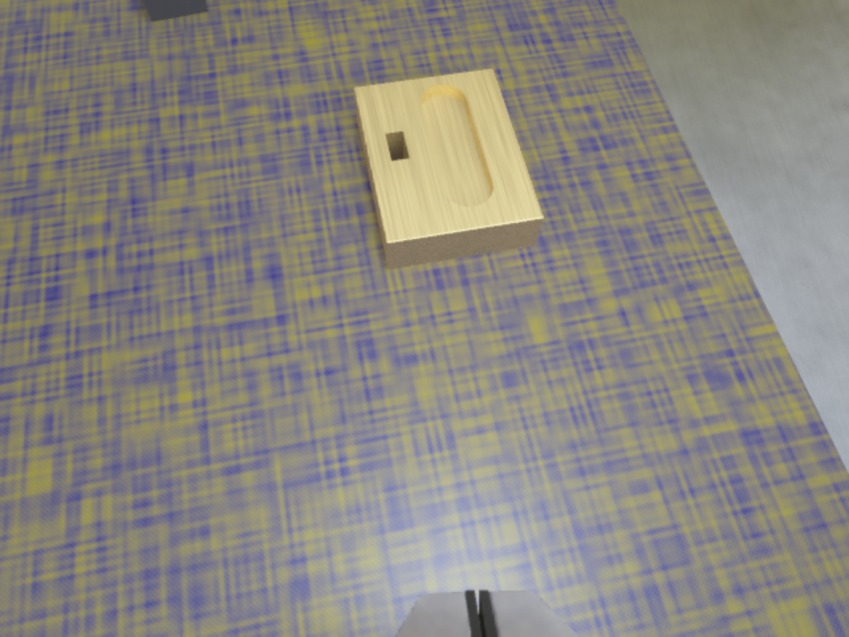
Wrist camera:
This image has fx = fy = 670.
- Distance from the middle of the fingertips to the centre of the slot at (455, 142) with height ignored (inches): 9.8
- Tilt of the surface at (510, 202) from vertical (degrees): 90
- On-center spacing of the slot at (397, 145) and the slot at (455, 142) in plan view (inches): 1.3
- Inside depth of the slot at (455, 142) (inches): 0.3
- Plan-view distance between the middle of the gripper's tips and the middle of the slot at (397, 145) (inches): 9.7
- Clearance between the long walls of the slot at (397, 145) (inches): 0.4
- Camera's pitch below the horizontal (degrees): 64
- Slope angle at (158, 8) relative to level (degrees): 90
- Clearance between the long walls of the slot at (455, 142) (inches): 1.1
